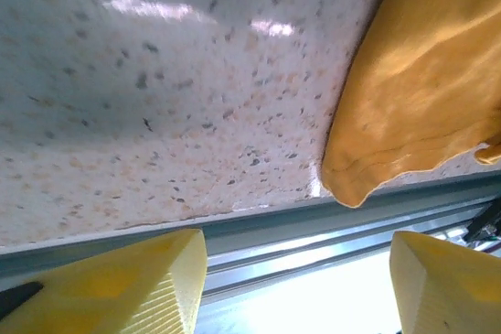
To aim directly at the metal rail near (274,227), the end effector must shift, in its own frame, down.
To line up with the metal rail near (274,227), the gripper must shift left.
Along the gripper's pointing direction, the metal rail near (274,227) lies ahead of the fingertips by 0.079 m.
